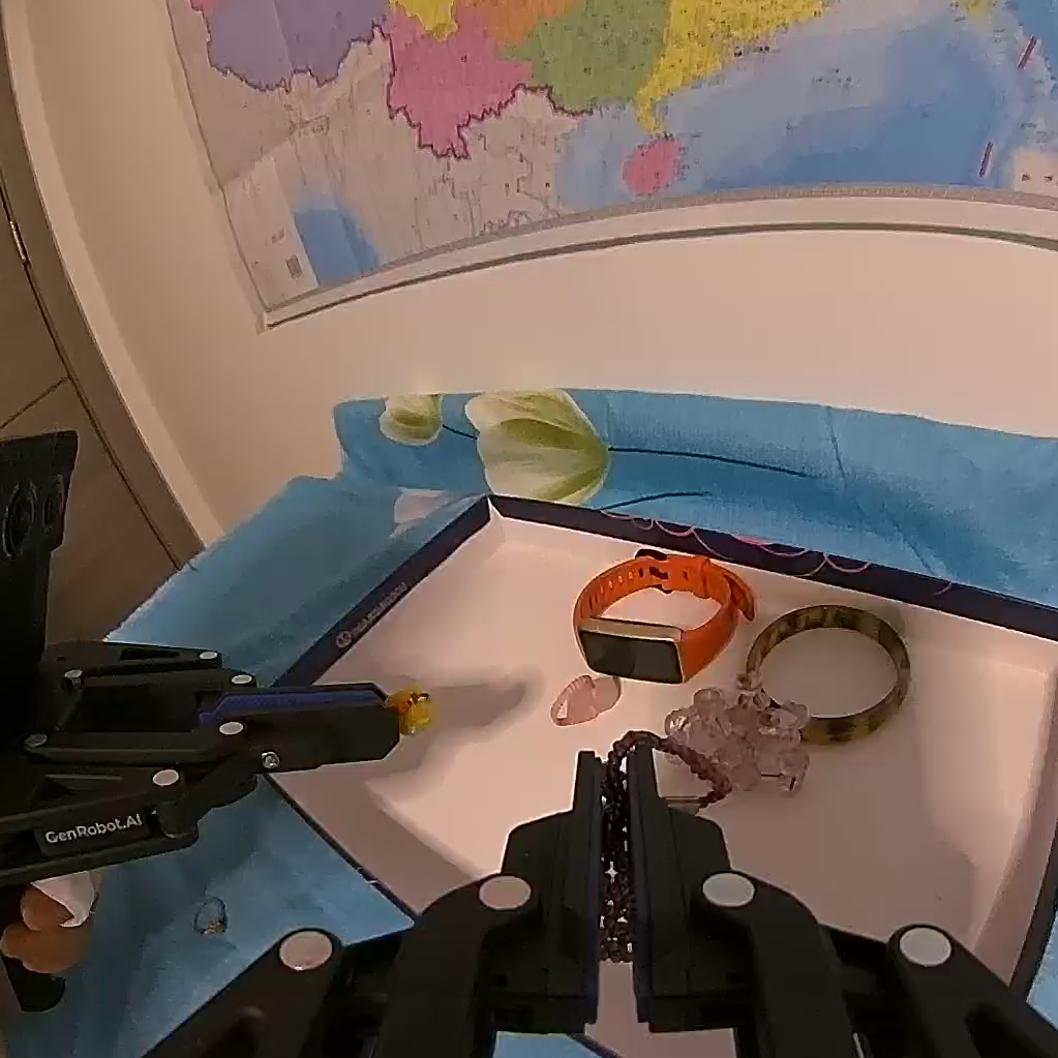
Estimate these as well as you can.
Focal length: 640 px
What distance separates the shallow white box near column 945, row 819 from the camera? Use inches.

6.7 in

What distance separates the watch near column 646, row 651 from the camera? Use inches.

9.2 in

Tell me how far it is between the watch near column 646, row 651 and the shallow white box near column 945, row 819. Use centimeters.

12.2 cm

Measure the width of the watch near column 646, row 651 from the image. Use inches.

2.7 in

